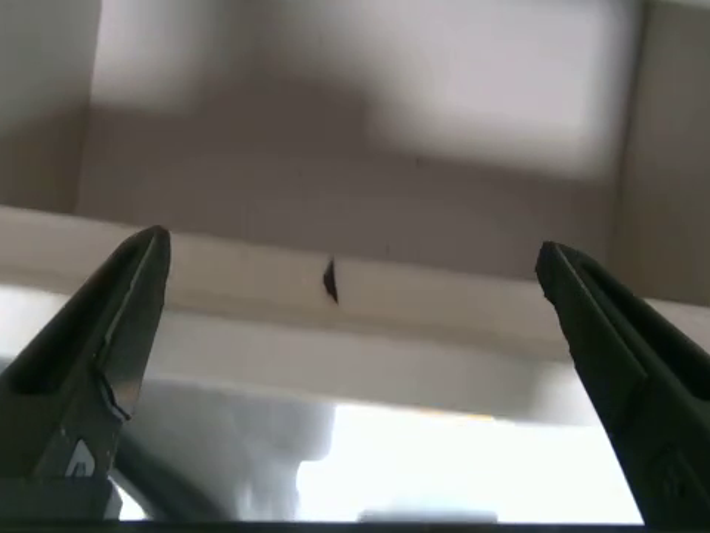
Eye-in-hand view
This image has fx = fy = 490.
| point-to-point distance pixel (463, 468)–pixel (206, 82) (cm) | 29.0 |
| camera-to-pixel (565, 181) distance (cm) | 31.7 |
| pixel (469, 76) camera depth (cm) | 30.8 |
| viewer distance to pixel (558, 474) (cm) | 31.4 |
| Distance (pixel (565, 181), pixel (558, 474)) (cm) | 18.7 |
